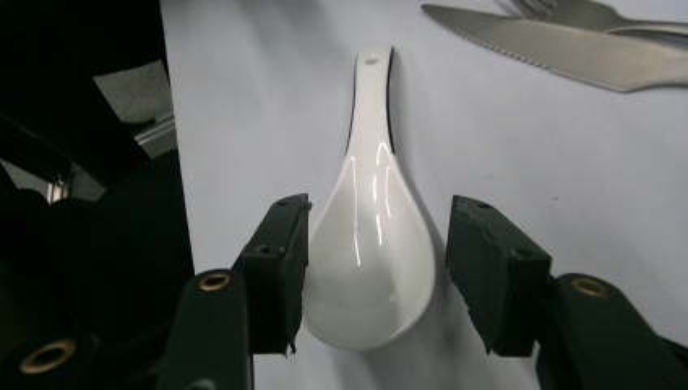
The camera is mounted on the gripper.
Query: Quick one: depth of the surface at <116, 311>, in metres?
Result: 0.208 m
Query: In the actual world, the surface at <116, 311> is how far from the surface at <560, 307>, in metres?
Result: 0.232 m
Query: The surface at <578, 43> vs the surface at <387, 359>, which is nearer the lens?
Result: The surface at <387, 359>
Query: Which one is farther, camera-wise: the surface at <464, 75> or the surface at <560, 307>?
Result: The surface at <464, 75>
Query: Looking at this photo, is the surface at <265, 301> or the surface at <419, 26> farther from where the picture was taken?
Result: The surface at <419, 26>
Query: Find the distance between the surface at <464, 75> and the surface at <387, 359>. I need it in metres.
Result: 0.115 m
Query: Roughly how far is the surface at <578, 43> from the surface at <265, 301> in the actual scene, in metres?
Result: 0.151 m
